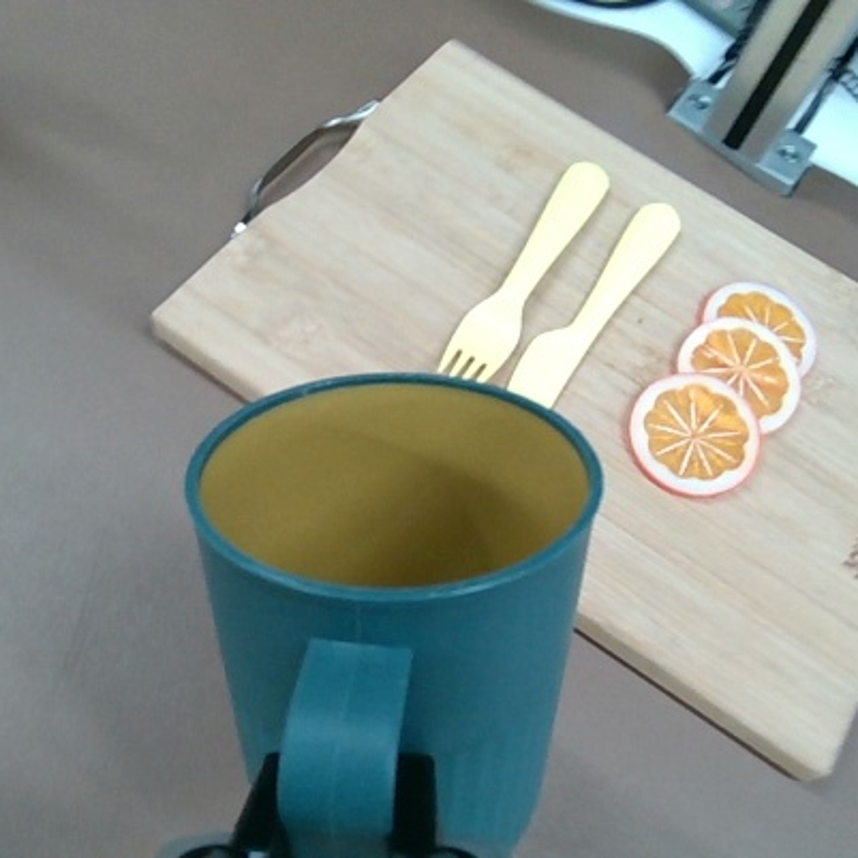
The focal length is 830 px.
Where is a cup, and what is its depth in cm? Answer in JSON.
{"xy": [394, 523], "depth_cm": 20.1}
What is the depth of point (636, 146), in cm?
44.8
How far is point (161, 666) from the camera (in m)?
0.310
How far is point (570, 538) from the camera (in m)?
0.146
